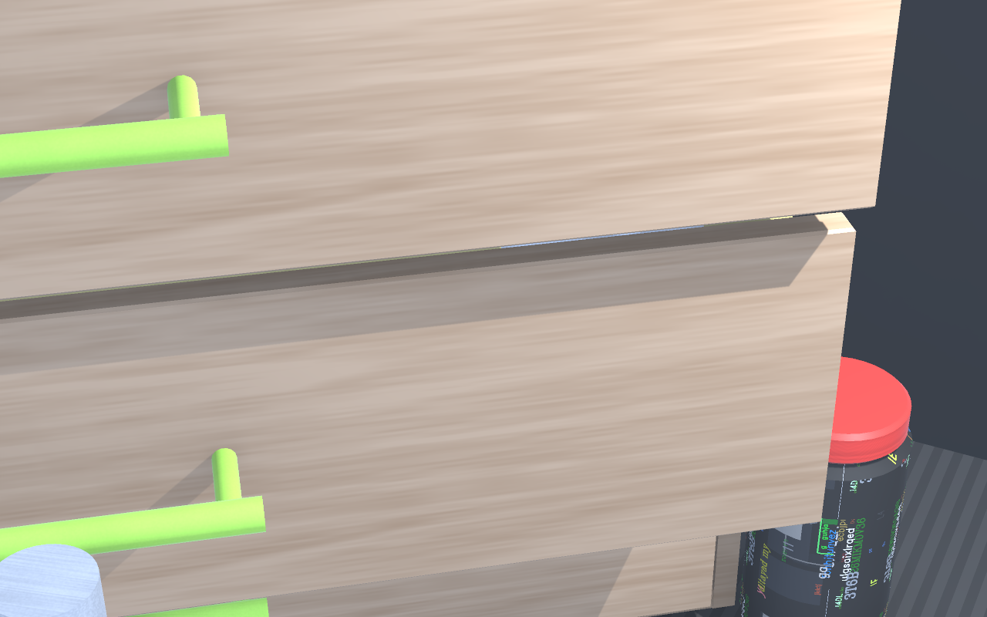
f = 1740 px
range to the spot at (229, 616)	26.7 inches.
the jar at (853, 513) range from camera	27.9 inches.
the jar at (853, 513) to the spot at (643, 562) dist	3.8 inches.
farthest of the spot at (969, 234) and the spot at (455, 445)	The spot at (969, 234).
